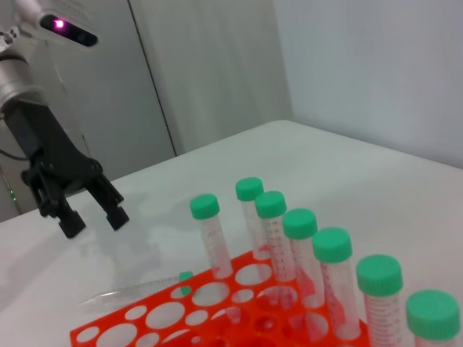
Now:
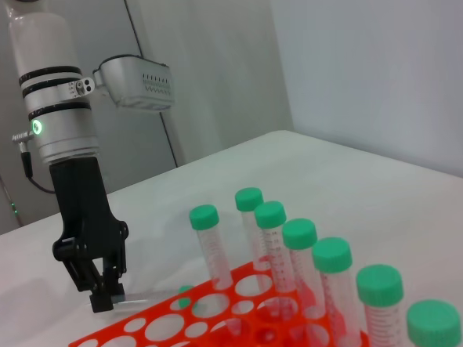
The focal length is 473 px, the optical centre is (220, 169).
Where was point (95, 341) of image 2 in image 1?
[97, 328]
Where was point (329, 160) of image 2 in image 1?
[329, 151]
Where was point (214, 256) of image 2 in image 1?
[214, 245]
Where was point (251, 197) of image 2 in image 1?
[252, 187]
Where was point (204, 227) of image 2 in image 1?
[204, 216]
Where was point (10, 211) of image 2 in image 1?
[9, 199]
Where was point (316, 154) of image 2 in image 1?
[316, 144]
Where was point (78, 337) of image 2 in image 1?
[80, 325]
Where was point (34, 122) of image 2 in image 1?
moved
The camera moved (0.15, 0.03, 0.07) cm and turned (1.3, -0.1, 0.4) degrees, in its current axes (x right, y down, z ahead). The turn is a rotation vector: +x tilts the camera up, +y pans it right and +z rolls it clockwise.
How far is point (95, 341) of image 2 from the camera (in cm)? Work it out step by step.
Same point in image 1: (97, 328)
Lens distortion: small
Corrected for the turn = (97, 328) rotated by (-1.3, 0.1, -0.4) degrees = (98, 341)
Parallax in x = 98 − 95 = 3 px, too small to triangulate
Estimated depth ≈ 38.7 cm
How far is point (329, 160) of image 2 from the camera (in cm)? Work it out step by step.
Same point in image 1: (329, 151)
Lens distortion: small
Corrected for the turn = (329, 151) rotated by (-1.3, 0.1, -0.4) degrees = (330, 161)
Parallax in x = 330 − 329 = 1 px, too small to triangulate
Estimated depth ≈ 70.7 cm
